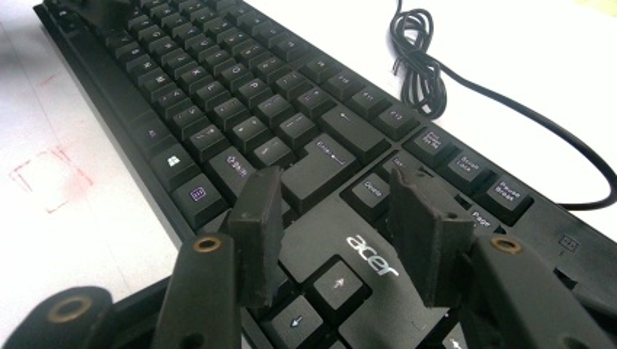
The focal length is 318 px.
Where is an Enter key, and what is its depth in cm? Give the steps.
Location: (328, 163)
Opposite edges: (303, 157), (331, 190)
Size in the image = sqrt((331 - 303)^2 + (190 - 157)^2) = 43 px
True size: about 2.0 cm
Depth = focal length * true size / size in the image = 318 * 2.0 / 43 = 14.8 cm
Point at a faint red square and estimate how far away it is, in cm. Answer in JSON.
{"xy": [51, 178], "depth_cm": 16.7}
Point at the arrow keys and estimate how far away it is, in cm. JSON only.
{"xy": [335, 284], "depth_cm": 11.3}
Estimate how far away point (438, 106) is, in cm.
17.2
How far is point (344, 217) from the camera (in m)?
0.132
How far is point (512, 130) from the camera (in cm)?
18.4
